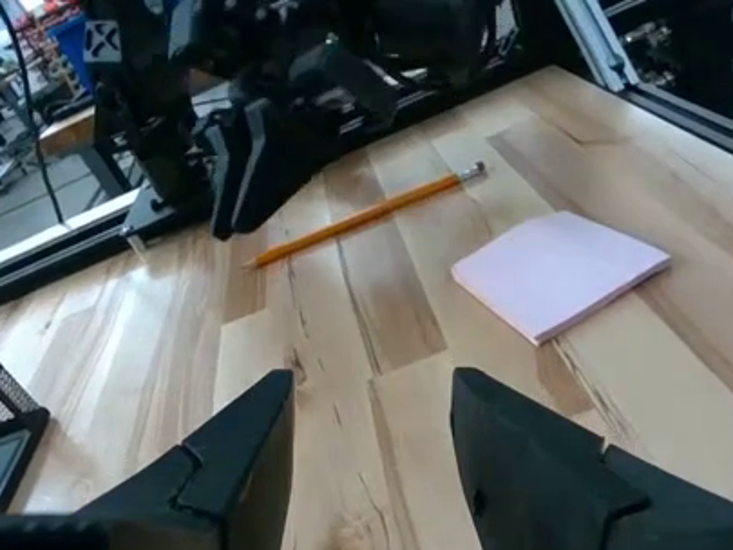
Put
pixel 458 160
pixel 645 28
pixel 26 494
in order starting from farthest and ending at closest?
pixel 645 28 → pixel 458 160 → pixel 26 494

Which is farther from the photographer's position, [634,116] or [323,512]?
[634,116]

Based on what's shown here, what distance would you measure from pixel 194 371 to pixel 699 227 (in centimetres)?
29.0

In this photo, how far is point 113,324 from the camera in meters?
0.451

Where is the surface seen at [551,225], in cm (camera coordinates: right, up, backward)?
(10.3, 2.8, -33.7)

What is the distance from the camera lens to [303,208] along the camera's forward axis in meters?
0.491

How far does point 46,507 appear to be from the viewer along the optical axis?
303mm

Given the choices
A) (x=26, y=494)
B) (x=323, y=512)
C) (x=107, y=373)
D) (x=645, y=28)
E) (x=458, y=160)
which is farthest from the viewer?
(x=645, y=28)

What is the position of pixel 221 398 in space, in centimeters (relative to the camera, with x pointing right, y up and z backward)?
(-8.3, -7.0, -32.6)

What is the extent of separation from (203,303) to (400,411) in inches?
8.17

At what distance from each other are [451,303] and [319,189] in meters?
0.227

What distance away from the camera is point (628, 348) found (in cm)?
25.5

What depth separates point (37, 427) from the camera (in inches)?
14.18

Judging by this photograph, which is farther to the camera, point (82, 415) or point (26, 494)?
point (82, 415)

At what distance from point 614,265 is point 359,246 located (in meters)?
0.171

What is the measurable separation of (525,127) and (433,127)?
0.094 meters

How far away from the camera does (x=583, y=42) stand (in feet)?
1.539

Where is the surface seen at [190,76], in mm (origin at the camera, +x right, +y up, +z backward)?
(-158, 177, -521)

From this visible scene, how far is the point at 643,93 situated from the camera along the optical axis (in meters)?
0.437

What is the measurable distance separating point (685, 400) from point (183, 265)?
38.5 centimetres

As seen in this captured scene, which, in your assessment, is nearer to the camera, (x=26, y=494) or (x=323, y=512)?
(x=323, y=512)

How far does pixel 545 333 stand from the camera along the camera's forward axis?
27.2cm

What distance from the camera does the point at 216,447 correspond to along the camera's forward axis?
7.0 centimetres
